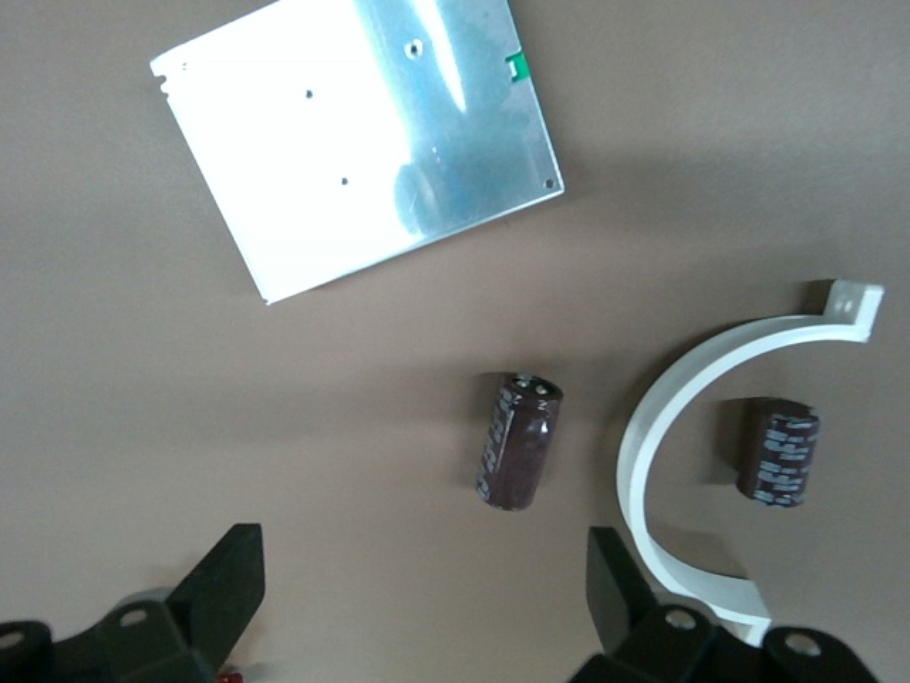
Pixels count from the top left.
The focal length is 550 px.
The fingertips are 4.8 in off the table.
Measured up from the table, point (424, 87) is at 1.5 in.
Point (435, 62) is 1.5 in above the table.
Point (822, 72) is 0.0 in above the table.
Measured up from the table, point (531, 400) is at 1.0 in.
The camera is 10.2 in above the table.
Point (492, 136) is 1.5 in above the table.
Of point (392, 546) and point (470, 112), point (470, 112) is higher.
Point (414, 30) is 1.5 in above the table.
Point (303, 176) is 1.5 in above the table.
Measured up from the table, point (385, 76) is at 1.5 in.
